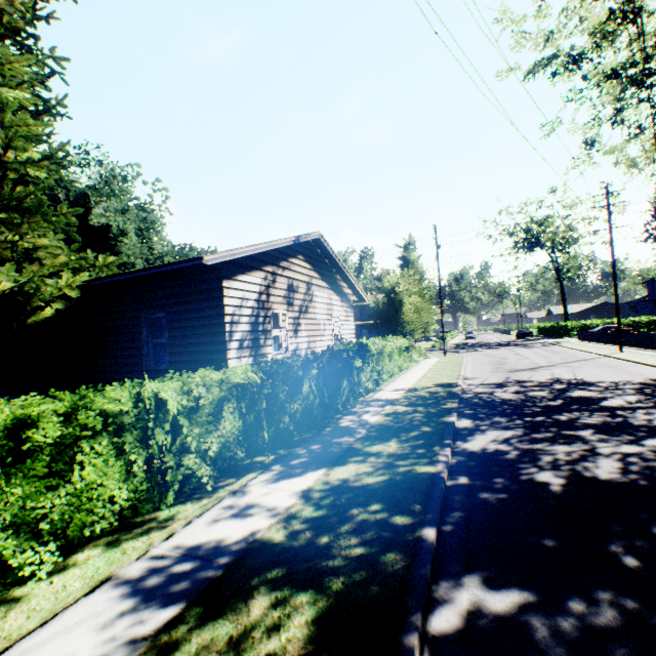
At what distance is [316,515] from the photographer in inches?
182

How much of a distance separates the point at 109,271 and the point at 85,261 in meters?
0.67

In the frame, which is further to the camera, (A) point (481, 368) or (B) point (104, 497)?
(A) point (481, 368)

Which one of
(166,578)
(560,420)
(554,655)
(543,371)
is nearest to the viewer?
(554,655)

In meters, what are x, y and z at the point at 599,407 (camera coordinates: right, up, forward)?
(7.90, -2.32, 9.56)

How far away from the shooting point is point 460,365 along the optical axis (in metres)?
21.7

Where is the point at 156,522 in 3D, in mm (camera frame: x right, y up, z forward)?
(-2566, -2903, 4902)

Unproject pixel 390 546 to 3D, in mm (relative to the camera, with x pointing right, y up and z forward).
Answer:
(724, -2554, 3828)

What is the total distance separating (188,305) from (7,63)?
730 centimetres

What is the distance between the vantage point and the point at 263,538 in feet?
13.6

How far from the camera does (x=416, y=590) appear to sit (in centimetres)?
315

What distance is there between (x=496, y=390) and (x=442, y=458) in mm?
8301

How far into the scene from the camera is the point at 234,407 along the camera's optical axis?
6434mm

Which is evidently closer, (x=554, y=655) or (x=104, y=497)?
(x=554, y=655)

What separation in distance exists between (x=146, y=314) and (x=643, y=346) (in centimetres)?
3281

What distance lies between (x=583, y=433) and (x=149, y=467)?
9.21 metres

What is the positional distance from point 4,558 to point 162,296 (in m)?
6.95

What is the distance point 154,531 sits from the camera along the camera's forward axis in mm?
4660

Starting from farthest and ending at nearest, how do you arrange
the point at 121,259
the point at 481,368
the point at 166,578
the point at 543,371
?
1. the point at 481,368
2. the point at 543,371
3. the point at 121,259
4. the point at 166,578

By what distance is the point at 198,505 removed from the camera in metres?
5.32

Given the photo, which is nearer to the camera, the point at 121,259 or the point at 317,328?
the point at 121,259

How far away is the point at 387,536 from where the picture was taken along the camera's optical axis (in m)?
4.02

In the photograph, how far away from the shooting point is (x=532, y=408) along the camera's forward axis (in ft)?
32.8
